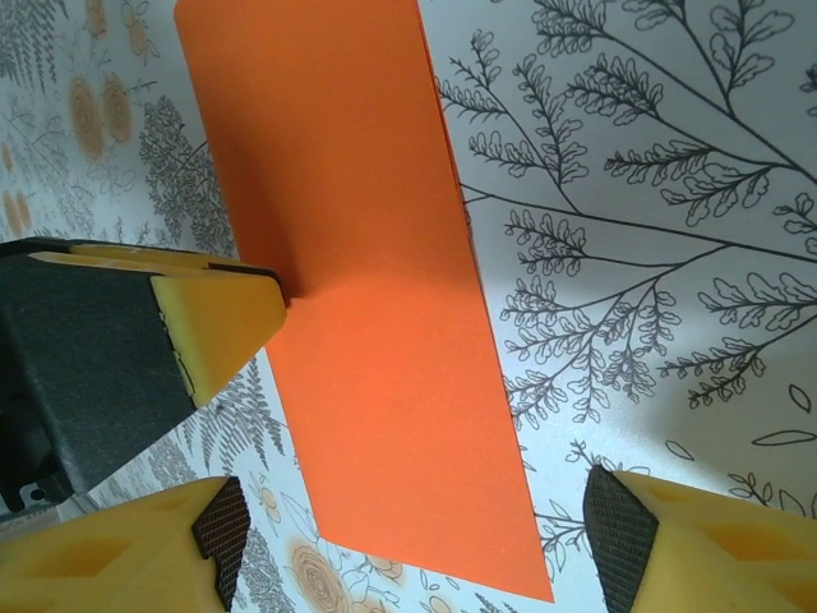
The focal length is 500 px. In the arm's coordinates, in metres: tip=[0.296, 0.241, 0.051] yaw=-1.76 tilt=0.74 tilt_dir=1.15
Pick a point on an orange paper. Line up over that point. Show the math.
Orange paper: at (315, 95)
Going straight down, the gripper lands at: (524, 416)
Error right in the picture ~ -0.067 m
Error up in the picture ~ 0.079 m
Picture right, in the arm's axes = (cos(yaw), sin(yaw)) = (cos(-1.76), sin(-1.76)) = (-0.188, -0.982)
Picture up, in the arm's axes = (-sin(yaw), cos(yaw)) = (0.982, -0.188)
Move = error right * picture right + error up * picture up = -0.067 * (-0.188, -0.982) + 0.079 * (0.982, -0.188) = (0.090, 0.051) m
Goal = tip + move = (0.296, 0.241) + (0.090, 0.051) = (0.386, 0.292) m
Length of the move = sqrt(0.090**2 + 0.051**2) = 0.103 m
Lined up to begin with (within 0.02 m)? 0.103 >= 0.02, so no
